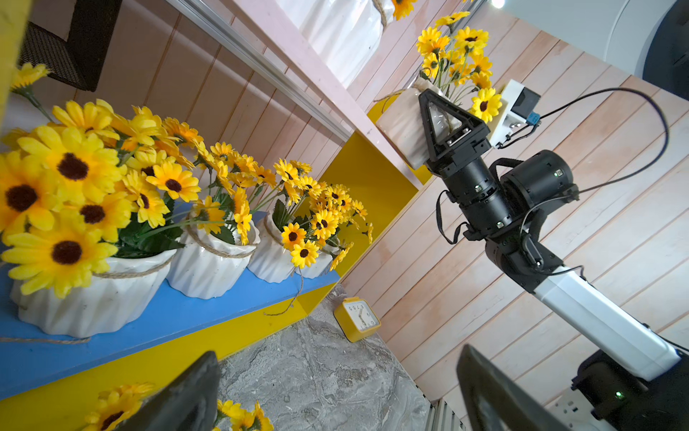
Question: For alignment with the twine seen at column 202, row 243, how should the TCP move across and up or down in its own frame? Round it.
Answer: Left: 14 centimeters / down: 5 centimeters.

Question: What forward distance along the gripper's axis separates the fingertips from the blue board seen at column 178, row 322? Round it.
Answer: 12 centimeters.

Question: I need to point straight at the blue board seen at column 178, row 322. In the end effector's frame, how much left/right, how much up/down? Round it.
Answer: Left: 17 centimeters / down: 11 centimeters.

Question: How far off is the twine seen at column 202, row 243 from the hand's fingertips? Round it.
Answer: 21 centimeters.

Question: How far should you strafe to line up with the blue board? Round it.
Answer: Left: 17 centimeters.

